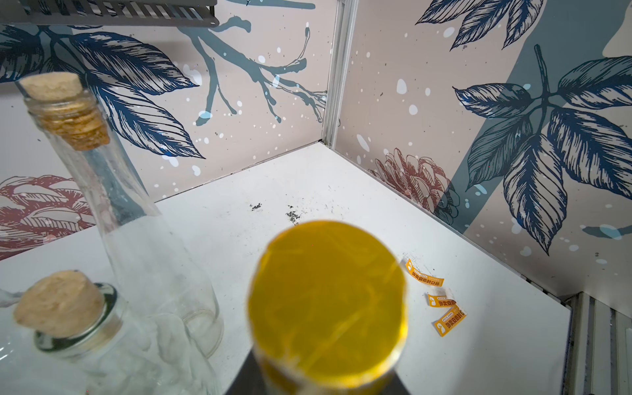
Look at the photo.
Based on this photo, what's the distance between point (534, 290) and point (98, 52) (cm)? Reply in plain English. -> Roughly 88.7 centimetres in a straight line.
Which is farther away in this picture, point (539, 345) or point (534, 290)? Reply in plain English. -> That would be point (534, 290).
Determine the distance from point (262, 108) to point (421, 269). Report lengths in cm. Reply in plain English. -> approx 53.5 centimetres
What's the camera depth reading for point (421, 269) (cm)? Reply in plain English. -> Approximately 44.7 centimetres.
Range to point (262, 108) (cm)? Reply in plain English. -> It's 60.9 centimetres away.
